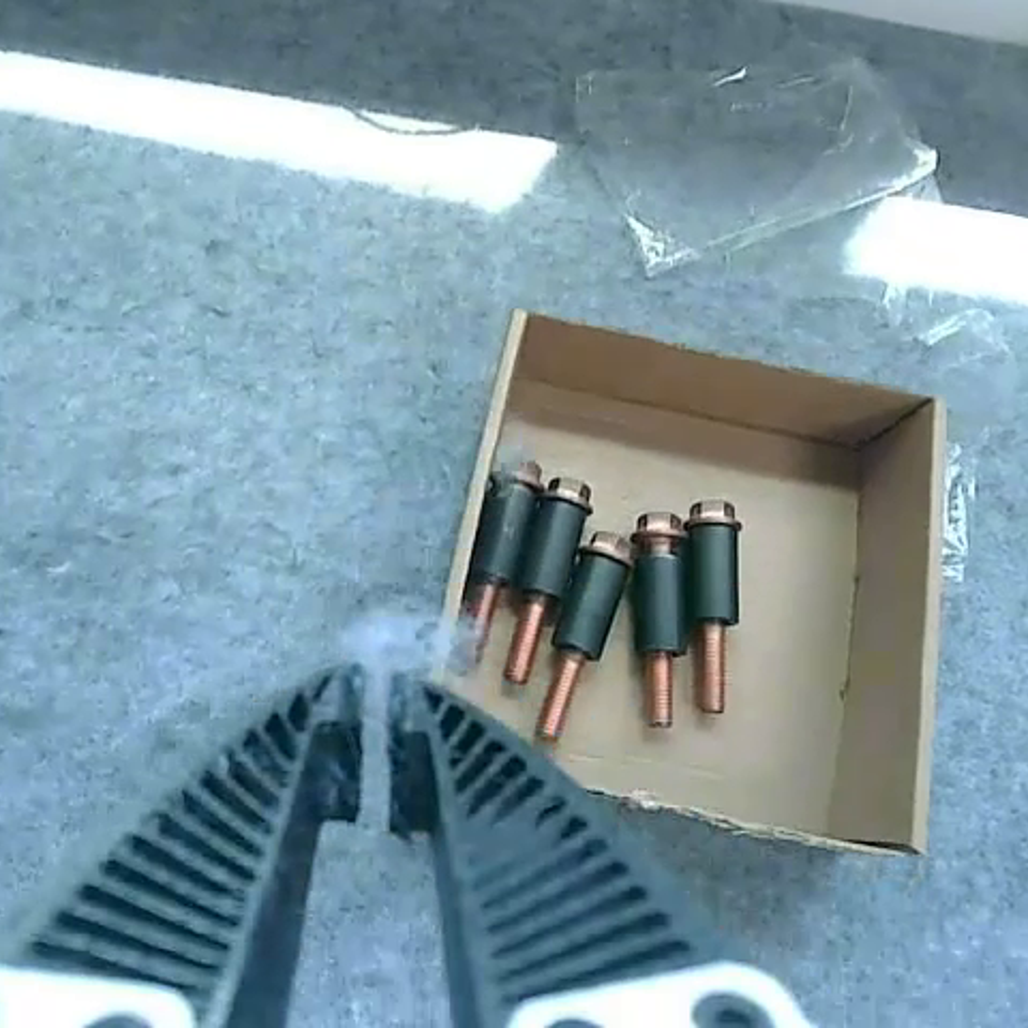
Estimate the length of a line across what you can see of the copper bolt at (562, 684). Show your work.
Real span: about 3.2 cm
Edge pixels: (544, 740), (574, 651)
Apparent span = sqrt((574 - 544)^2 + (740 - 651)^2) = 94 px
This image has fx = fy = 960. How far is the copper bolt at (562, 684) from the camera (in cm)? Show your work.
Depth = focal length * real span / apparent span = 960 * 3.2 / 94 = 32.7 cm
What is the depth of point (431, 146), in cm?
41.1
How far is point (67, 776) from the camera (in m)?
0.32
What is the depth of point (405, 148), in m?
0.41
